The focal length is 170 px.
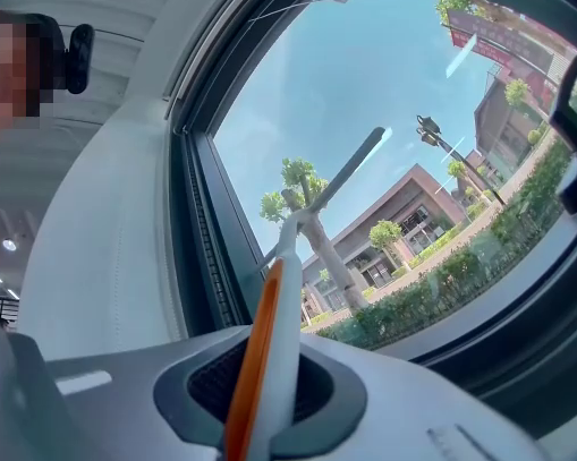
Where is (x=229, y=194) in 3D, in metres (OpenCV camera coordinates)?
(-0.134, -0.085, 0.377)

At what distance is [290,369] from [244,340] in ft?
0.107

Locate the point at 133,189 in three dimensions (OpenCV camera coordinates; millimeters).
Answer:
(-336, -98, 286)

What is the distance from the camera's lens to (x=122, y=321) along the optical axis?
0.146 metres

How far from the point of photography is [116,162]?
0.959ft

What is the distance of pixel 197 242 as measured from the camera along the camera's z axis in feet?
0.852

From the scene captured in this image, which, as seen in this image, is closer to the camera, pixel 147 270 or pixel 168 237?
pixel 147 270

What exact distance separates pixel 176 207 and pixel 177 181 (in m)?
0.094

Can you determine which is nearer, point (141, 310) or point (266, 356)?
point (266, 356)

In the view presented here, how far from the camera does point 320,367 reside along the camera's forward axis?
0.060 m

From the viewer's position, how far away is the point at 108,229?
20.3cm

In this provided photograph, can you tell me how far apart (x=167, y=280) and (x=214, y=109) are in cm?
56.8

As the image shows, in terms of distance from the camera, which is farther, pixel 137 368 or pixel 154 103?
pixel 154 103

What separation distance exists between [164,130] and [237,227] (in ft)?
1.920

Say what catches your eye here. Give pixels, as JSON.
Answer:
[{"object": "handle", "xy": [260, 348]}]

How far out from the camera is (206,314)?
21.0cm

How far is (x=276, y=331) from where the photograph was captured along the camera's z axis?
77 millimetres

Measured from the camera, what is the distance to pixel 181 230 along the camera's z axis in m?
0.284
